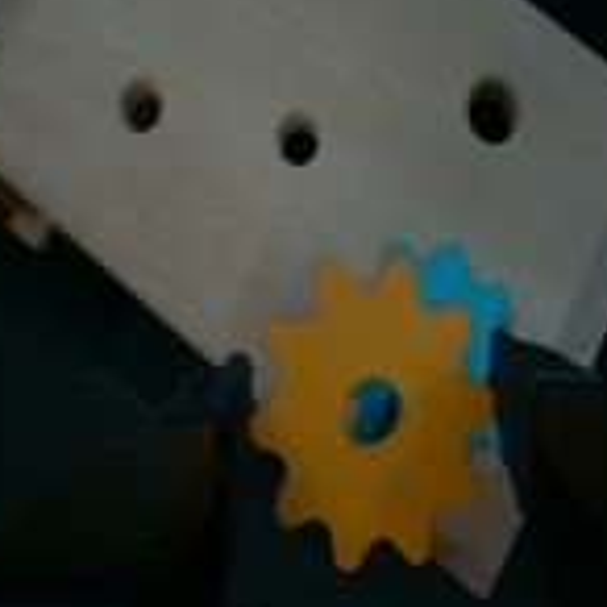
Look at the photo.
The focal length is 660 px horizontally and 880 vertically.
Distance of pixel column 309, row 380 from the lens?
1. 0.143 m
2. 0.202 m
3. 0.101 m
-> 1.
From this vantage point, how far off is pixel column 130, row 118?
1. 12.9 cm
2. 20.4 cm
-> 2.
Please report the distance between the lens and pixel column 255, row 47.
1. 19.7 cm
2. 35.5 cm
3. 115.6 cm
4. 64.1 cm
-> 1.
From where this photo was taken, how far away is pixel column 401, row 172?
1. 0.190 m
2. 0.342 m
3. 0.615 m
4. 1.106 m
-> 1.
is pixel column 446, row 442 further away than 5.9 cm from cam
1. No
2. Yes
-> 2.
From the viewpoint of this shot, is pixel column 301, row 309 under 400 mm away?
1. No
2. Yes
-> 2.
